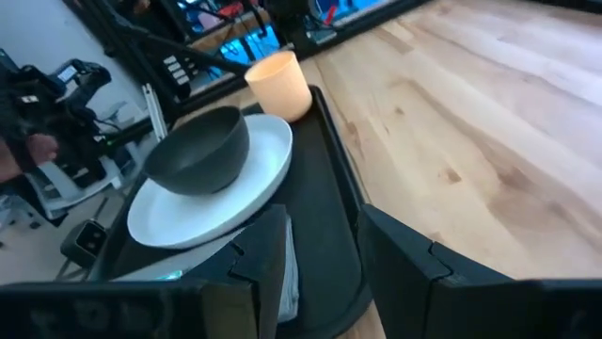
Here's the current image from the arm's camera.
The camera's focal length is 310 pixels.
Input: The tray near (324, 217) is how far from the camera?
Output: approximately 323 mm
Input: The point at (209, 16) closer than the point at (343, 215)? Reply YES or NO.
Output: NO
Input: How far is the point at (567, 67) from where the picture was taken?
Output: approximately 342 mm
Input: Please report the distance between the lens and the point at (515, 209).
Output: approximately 246 mm
Input: Is the point at (449, 69) in excess of 220 mm from the lens? Reply YES or NO.
Output: YES
Input: How far is the point at (383, 177) from me, looking through this camera?
Output: approximately 333 mm
